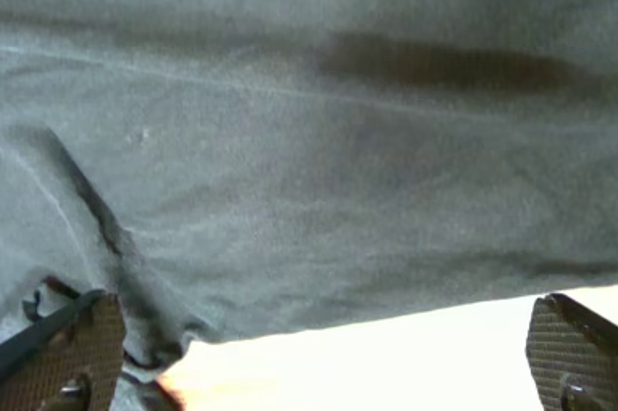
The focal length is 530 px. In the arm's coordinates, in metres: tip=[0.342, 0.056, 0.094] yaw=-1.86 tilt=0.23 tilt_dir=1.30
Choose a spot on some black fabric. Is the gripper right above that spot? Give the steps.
Black fabric: at (284, 84)
Spot straight below the gripper: (391, 108)
Error right in the picture ≈ -0.040 m
Error up in the picture ≈ 0.006 m
Picture right, in the arm's axes = (cos(yaw), sin(yaw)) = (cos(-1.86), sin(-1.86)) = (-0.285, -0.958)
Picture up, in the arm's axes = (-sin(yaw), cos(yaw)) = (0.958, -0.285)
Move = error right × picture right + error up × picture up = -0.040 × (-0.285, -0.958) + 0.006 × (0.958, -0.285) = (0.017, 0.037) m
Goal = tip + move = (0.342, 0.056) + (0.017, 0.037) = (0.359, 0.093) m
Length of the move = √(0.017² + 0.037²) = 0.041 m
Lined up (within 0.02 m)? 0.041 ≥ 0.02, so no
